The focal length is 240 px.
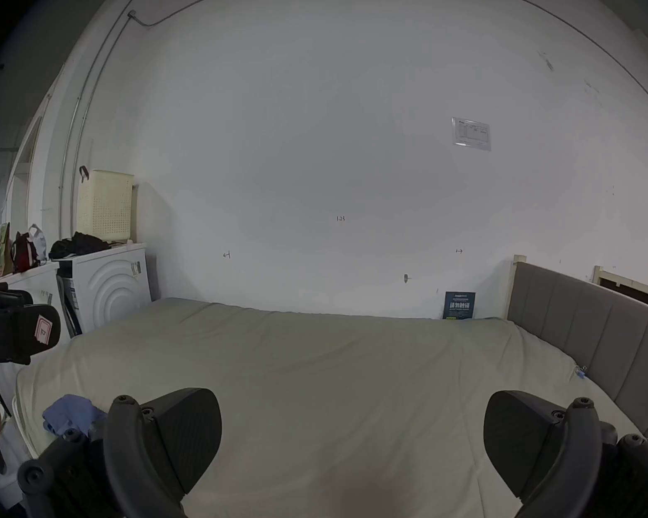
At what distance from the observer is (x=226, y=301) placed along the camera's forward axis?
4.404 ft

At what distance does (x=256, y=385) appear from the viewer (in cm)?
57.2

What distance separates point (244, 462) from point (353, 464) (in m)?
0.211

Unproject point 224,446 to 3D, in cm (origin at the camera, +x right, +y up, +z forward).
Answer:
(-22.0, -37.4, 35.7)

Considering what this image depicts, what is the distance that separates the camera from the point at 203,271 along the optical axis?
4.423ft

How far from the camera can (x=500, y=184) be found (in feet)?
3.239

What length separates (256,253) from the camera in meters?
1.267

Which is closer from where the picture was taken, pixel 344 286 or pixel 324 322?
pixel 324 322

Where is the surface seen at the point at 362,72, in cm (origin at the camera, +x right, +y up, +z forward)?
(17.3, 103.6, 103.8)

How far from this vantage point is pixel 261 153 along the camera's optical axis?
119.5 cm

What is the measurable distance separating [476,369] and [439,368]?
0.126 meters

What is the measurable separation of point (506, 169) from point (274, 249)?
1.349 metres

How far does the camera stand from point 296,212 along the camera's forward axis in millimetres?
1201

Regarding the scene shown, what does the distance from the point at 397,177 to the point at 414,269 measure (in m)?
0.470

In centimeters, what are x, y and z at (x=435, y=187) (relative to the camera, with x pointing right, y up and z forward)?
(54.7, 36.8, 106.3)

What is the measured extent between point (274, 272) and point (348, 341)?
23.86 inches

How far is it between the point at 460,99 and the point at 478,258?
2.944 ft

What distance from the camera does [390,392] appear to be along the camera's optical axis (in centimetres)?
53.2

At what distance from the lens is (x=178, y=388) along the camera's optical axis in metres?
0.518

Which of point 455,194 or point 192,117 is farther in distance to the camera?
point 192,117
